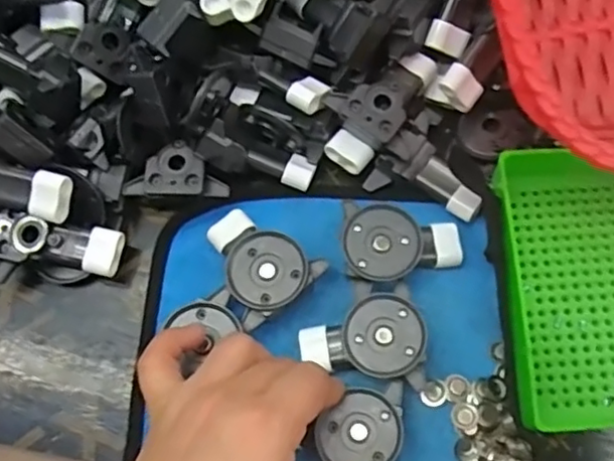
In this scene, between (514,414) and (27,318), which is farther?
(27,318)

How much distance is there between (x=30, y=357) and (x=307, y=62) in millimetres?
225

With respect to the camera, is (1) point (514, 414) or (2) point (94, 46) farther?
(2) point (94, 46)

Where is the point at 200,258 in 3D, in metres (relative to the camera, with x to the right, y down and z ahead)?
(-0.060, 0.016, 0.370)

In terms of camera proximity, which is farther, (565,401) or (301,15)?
(301,15)

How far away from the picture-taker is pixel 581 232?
1.157ft

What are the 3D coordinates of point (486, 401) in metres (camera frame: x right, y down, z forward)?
(0.095, 0.090, 0.331)

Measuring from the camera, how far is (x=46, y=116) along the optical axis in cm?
38.0

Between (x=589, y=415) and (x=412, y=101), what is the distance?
199mm

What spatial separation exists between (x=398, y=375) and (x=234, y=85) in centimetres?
19.2

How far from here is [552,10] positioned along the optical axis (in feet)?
1.144

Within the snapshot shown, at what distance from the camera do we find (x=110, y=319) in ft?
1.203

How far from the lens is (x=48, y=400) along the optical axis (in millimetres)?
354

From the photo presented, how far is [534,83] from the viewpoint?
27.4 centimetres

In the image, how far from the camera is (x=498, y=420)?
325 millimetres

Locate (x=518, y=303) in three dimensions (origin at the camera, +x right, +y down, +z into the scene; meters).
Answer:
(0.114, 0.039, 0.338)

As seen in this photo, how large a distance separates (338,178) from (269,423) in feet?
0.566

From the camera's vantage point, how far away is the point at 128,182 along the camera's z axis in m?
0.373

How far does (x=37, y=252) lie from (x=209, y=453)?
17.0 cm

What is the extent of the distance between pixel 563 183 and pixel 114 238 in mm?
256

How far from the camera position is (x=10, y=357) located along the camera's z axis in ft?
1.185
